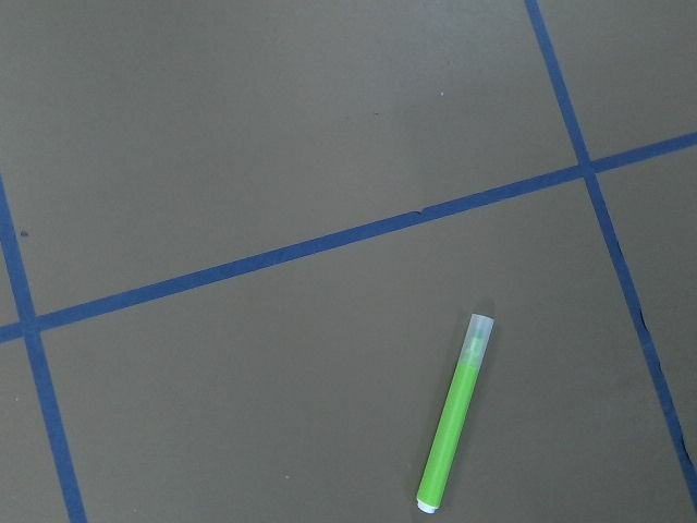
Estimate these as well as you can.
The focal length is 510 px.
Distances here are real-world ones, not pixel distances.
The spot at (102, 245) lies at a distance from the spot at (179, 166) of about 73 mm.
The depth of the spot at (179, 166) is 347 mm.
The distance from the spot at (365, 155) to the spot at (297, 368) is 158 mm.
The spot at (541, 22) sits 392 mm from the camera.
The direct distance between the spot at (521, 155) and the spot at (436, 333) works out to 148 mm.
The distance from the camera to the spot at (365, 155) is 363 mm.
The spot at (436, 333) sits 355 mm from the camera.
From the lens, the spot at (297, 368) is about 342 mm away.
